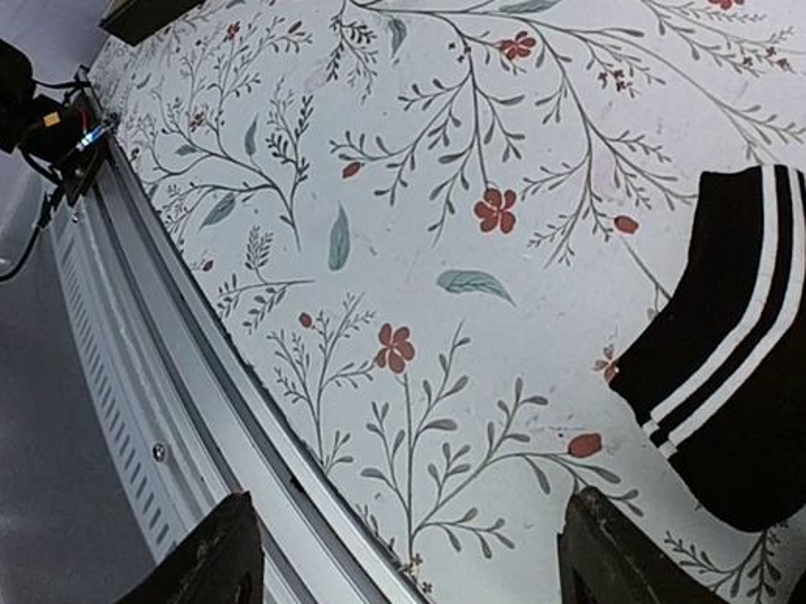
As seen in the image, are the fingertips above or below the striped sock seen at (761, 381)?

below

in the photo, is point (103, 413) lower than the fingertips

no

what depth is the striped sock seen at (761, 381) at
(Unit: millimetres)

115 mm

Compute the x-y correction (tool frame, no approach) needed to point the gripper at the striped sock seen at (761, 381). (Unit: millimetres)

93 mm right; 6 mm up

